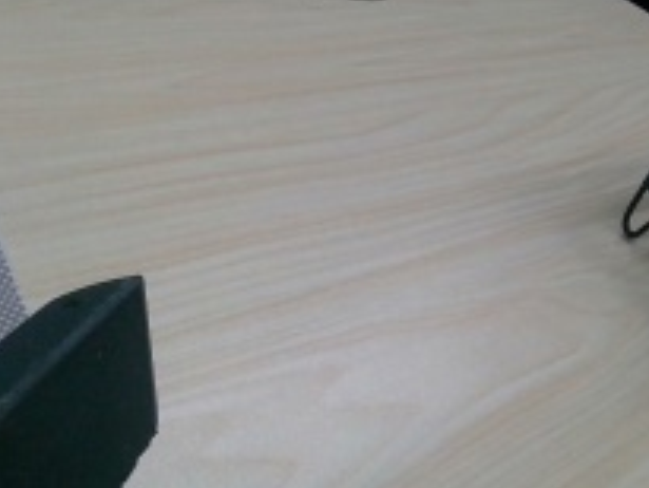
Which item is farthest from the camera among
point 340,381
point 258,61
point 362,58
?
point 362,58

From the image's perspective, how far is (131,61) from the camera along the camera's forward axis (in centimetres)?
31.7

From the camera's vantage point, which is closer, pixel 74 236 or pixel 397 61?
pixel 74 236

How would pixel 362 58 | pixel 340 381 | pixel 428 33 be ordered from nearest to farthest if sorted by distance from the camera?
1. pixel 340 381
2. pixel 362 58
3. pixel 428 33

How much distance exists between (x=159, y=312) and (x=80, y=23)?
18.6 centimetres

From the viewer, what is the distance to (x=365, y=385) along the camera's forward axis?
205 mm

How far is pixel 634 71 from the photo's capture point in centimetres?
43.6

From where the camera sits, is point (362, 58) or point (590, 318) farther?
point (362, 58)

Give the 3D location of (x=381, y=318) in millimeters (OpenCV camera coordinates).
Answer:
(19, 25, 227)

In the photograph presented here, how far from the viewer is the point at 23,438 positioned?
6.7cm

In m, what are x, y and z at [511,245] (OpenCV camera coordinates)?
(0.075, 0.001, 0.269)

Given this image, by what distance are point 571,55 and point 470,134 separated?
5.92 inches

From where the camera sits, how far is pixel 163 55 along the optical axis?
328 mm

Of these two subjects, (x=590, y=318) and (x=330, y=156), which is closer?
(x=590, y=318)

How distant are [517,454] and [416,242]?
0.09 meters

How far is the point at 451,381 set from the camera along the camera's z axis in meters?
0.21

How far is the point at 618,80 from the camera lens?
0.42 metres

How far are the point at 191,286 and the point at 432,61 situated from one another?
220mm

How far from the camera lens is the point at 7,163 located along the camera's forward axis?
0.25 meters

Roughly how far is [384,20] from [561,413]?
0.903 ft

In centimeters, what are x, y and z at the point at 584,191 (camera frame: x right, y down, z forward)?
(12.1, -2.4, 31.1)

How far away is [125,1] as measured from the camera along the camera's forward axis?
0.36 m

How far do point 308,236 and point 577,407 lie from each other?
10.9 centimetres
